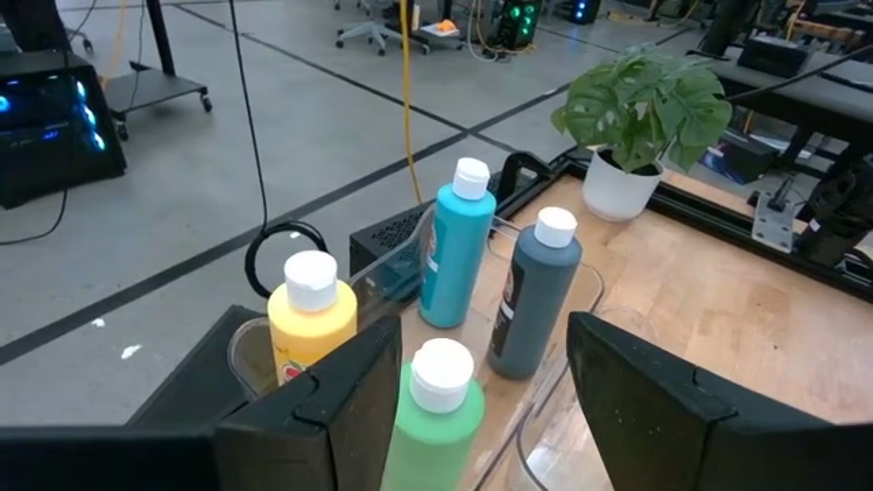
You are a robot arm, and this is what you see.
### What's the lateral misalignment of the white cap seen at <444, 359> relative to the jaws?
From here, 0.9 centimetres left.

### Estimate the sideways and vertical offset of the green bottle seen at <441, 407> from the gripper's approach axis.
It's 1.0 centimetres left and 8.1 centimetres down.

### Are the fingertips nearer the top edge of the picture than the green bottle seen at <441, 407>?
Yes.

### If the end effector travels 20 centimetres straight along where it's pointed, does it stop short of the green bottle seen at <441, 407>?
No

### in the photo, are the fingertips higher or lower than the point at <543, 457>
In the photo, the fingertips appear higher than the point at <543, 457>.

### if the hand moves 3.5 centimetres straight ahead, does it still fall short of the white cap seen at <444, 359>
Yes

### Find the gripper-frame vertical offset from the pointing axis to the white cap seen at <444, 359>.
Around 6.0 centimetres down, I think.

